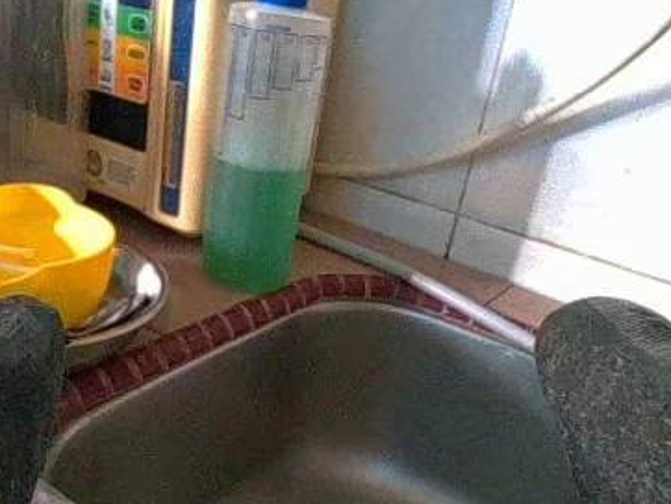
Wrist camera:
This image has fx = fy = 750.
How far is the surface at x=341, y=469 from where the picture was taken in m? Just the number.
0.532

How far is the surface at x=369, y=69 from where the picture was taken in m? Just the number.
0.594

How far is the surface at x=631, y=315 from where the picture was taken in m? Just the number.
0.090

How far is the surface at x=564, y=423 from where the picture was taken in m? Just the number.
0.095

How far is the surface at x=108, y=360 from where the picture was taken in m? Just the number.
0.365

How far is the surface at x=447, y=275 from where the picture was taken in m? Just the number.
0.561

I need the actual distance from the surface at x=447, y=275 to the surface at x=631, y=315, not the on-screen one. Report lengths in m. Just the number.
0.473

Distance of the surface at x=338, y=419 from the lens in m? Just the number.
0.528

